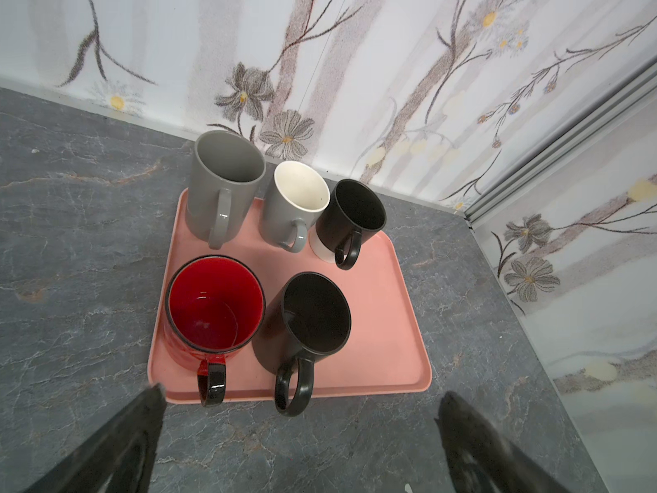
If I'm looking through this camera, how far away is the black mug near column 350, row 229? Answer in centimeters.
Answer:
37.2 centimeters from the camera.
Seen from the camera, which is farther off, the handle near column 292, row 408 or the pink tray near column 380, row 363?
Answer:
It's the pink tray.
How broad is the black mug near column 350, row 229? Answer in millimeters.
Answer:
The black mug near column 350, row 229: about 75 millimeters.
